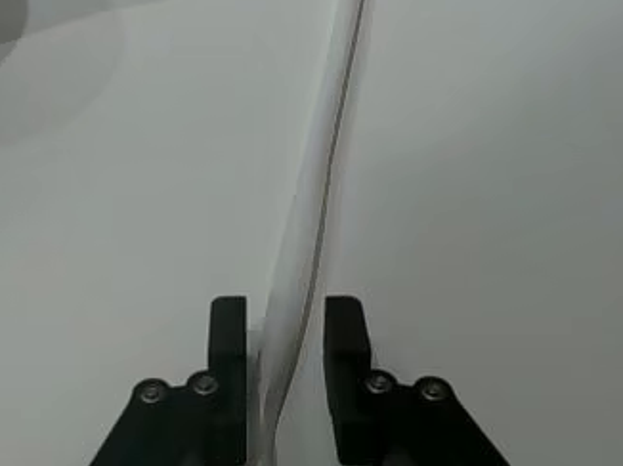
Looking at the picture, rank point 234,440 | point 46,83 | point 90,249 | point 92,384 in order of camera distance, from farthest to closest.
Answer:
point 46,83 > point 90,249 > point 92,384 > point 234,440

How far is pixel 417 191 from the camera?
219 millimetres

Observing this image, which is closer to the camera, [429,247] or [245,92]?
[429,247]

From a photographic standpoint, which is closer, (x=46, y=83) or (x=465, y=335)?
(x=465, y=335)

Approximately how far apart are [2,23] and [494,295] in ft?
0.591

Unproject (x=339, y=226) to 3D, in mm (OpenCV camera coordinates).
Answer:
(7, -2, 209)

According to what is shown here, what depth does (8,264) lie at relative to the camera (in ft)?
0.625

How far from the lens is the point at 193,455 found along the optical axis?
5.64 inches

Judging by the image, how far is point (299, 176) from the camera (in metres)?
0.216

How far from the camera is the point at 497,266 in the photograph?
0.676ft

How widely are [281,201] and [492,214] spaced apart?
59mm

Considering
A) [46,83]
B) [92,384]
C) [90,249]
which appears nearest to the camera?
[92,384]

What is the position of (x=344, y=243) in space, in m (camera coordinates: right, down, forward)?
(0.009, 0.002, 0.206)

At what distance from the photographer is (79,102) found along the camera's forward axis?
0.225 m

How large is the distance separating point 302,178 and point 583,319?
82 millimetres

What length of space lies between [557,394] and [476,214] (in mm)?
54

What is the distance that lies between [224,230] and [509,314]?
0.077 meters

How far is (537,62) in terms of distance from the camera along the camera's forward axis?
25.7 centimetres

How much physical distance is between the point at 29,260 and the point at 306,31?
122 millimetres

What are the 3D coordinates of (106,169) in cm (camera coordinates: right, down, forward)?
(-5.9, -1.8, 21.2)

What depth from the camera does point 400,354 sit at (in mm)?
188

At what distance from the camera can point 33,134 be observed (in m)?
0.216
